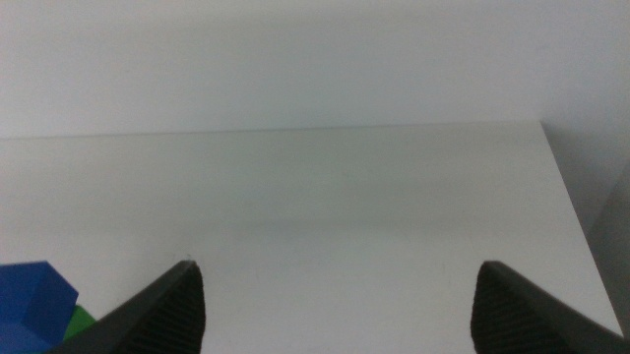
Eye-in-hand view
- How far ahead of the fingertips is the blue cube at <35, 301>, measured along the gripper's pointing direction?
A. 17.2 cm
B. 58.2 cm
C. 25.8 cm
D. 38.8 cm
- A
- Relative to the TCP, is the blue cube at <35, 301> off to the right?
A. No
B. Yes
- A
